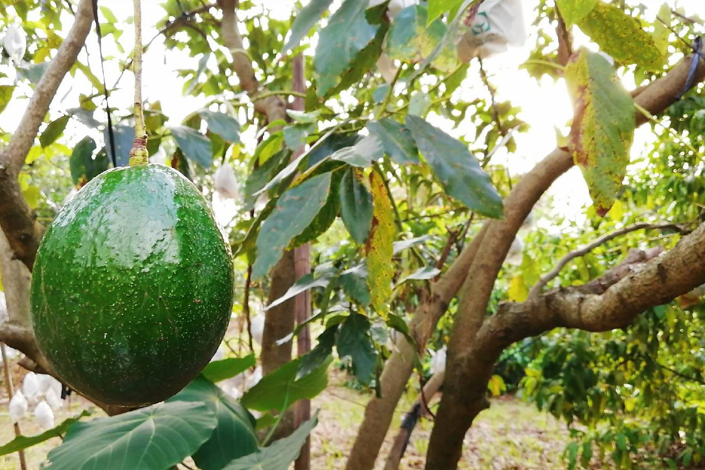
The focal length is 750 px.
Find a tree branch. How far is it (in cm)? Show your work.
Position in the image: (591, 248)
Opposite edges: (528, 291), (680, 225)
Span in pixels = √((680 − 528)² + (291 − 225)²) = 166 px
True span ≈ 28.4 cm
Distance from the camera = focal length × true span / span in pixels = 750 × 28.4 / 166 = 128.3 cm
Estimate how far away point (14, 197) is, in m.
0.67
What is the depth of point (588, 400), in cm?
175.6
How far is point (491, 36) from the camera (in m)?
0.73
